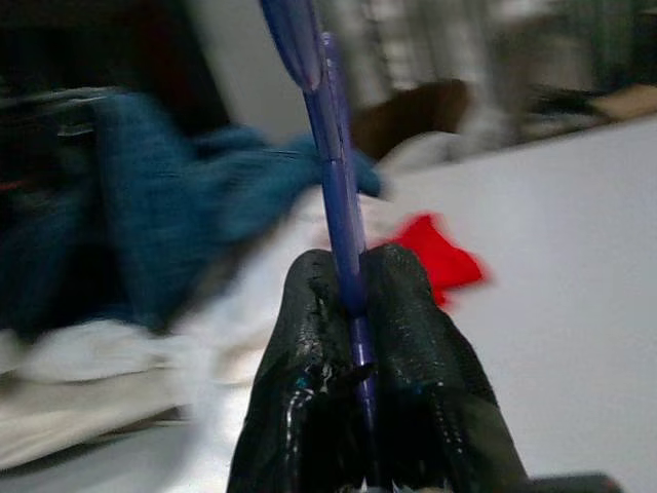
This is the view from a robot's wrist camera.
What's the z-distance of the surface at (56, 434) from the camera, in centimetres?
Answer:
approximately 27.3 centimetres
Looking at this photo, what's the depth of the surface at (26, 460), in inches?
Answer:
approximately 10.9 inches
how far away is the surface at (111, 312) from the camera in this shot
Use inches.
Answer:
approximately 13.0 inches
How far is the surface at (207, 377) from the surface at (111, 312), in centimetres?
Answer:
approximately 11.4 centimetres
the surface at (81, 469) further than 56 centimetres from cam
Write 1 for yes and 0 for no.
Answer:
0
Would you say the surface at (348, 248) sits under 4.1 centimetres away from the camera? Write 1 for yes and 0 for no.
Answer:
0
